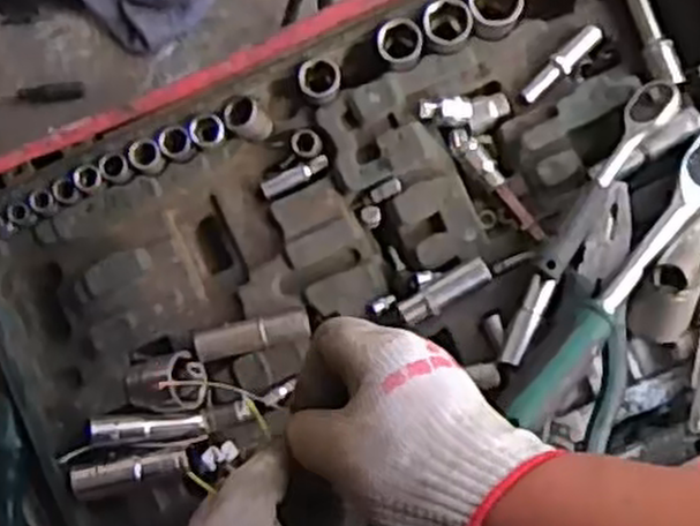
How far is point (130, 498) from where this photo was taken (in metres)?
0.622

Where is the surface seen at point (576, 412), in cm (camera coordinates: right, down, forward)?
(14.7, 9.9, 62.2)

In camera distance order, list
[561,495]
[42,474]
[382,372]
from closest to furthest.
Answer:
[561,495]
[382,372]
[42,474]

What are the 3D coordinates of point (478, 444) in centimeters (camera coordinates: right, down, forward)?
(5.6, 8.1, 41.4)

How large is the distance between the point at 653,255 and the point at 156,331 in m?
0.330

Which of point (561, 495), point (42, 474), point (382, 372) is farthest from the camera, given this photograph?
point (42, 474)

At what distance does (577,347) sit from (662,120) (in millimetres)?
163

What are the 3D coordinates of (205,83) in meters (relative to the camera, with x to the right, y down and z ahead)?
(-0.097, -0.119, 0.619)

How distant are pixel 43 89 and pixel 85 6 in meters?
0.139

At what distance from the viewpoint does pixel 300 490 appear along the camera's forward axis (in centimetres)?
49.8

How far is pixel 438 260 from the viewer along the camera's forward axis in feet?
2.081

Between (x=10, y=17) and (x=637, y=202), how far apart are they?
1.114m

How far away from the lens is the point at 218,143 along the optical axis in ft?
2.126

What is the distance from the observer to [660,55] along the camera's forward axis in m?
0.641

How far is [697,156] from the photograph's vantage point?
60.6 centimetres

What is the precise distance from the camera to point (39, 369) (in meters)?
0.639

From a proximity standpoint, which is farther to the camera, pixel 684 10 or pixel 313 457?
pixel 684 10

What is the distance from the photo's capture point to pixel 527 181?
0.641 m

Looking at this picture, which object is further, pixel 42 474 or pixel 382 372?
pixel 42 474

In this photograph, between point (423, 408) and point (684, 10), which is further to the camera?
point (684, 10)

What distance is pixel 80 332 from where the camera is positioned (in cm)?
64.3

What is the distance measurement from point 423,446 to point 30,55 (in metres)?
1.206

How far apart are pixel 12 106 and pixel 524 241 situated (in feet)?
3.420
